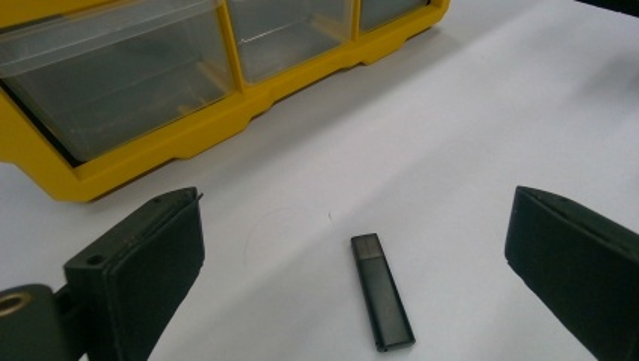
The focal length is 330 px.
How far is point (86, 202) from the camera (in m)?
0.213
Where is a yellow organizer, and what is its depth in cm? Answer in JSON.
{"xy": [140, 78], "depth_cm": 19.6}
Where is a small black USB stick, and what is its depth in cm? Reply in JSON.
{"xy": [386, 313], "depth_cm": 16.0}
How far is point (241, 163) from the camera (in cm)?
23.6
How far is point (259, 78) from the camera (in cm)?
25.4
